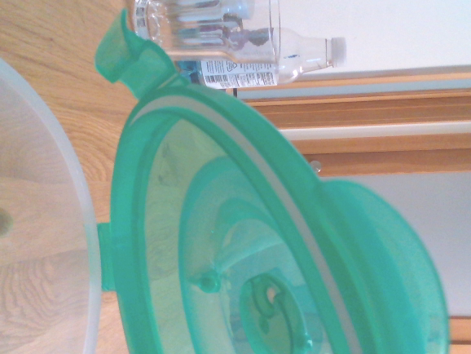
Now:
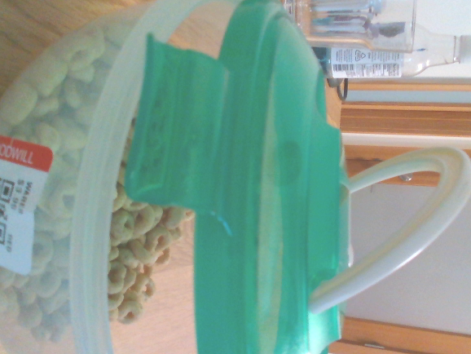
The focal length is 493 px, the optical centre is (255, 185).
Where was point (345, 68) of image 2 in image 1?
[218, 79]
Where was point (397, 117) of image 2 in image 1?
[302, 112]
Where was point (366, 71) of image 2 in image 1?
[240, 81]
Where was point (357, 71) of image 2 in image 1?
[231, 81]
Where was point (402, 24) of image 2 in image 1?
[268, 31]
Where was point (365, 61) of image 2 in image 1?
[238, 71]
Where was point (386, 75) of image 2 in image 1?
[262, 84]
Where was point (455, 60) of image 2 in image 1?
[329, 64]
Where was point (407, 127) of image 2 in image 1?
[312, 120]
